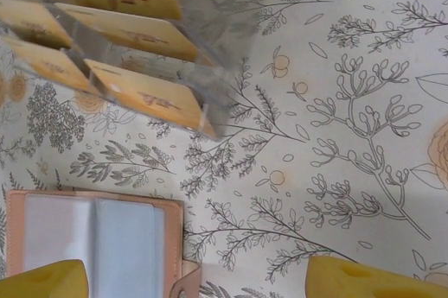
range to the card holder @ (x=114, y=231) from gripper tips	18 centimetres
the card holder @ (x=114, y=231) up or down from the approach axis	down
